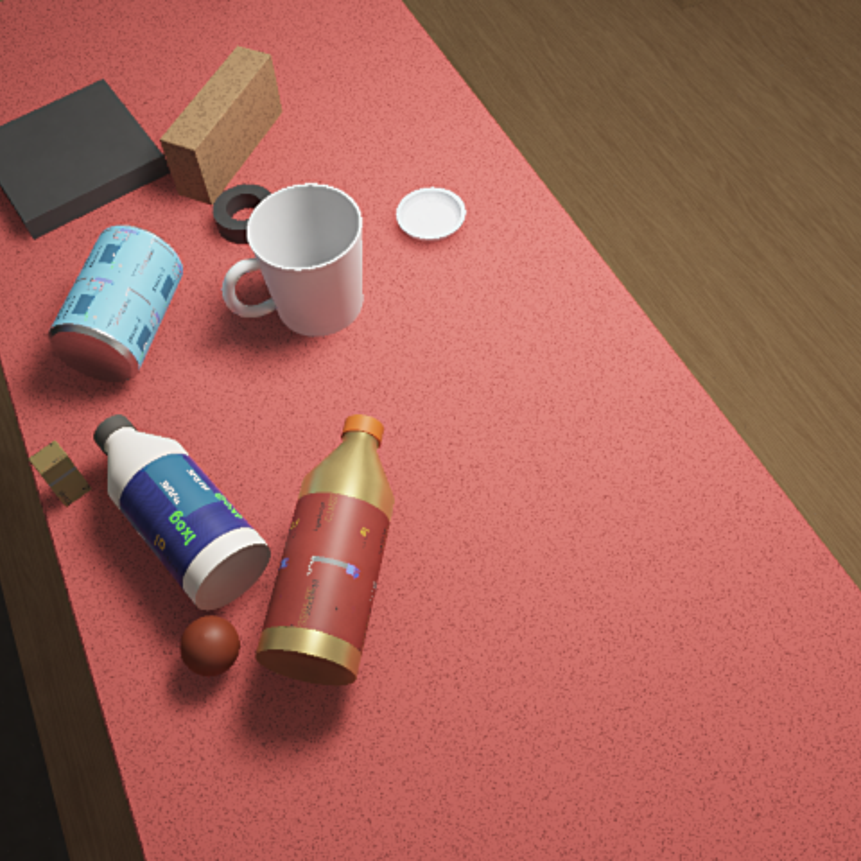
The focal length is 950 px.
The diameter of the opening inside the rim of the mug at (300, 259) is 8.6 centimeters.
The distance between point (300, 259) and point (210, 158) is 13.1 centimeters.
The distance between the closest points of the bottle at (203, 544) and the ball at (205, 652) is 0.6 centimeters.
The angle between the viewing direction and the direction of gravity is 31 degrees.
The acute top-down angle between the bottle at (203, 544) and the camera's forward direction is 39 degrees.
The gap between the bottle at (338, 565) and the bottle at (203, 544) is 1.1 centimeters.
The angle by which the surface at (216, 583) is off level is 90 degrees.
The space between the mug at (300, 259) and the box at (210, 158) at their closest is 11.5 centimeters.
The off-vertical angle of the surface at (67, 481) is 0 degrees.
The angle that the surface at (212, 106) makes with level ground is 1 degree.
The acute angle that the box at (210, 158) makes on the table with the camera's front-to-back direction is 28 degrees.
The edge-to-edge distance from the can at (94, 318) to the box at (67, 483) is 8.3 centimeters.
